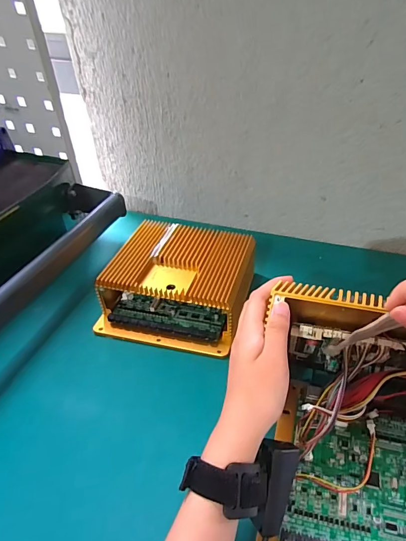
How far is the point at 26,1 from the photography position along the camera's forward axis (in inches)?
20.90

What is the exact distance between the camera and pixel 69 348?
495 millimetres

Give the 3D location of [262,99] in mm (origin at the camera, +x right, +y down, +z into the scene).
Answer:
(94, -245, 568)

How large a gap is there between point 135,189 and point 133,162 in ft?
0.17

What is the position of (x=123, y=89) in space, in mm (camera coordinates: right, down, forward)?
(-117, -278, 635)

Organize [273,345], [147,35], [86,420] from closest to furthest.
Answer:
[273,345]
[86,420]
[147,35]

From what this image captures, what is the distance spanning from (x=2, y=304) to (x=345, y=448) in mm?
412

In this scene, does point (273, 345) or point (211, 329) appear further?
point (211, 329)

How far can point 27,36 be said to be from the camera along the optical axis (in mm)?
550

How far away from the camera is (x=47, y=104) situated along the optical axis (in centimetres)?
59.8

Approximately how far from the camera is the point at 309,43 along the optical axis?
0.51m

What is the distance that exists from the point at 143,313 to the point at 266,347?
26.7 centimetres

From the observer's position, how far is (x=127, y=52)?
59.9cm

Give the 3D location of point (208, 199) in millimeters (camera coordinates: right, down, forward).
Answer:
(17, -122, 698)

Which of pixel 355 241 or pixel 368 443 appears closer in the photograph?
pixel 368 443

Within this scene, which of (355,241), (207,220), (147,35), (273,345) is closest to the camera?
(273,345)

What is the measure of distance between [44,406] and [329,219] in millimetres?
513

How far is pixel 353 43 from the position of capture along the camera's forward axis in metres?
0.49

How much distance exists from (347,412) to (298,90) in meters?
0.45

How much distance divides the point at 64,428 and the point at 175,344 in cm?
16.0

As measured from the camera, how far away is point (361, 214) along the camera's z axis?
608 mm

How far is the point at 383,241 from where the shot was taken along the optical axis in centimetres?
62.3

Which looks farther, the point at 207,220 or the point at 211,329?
the point at 207,220
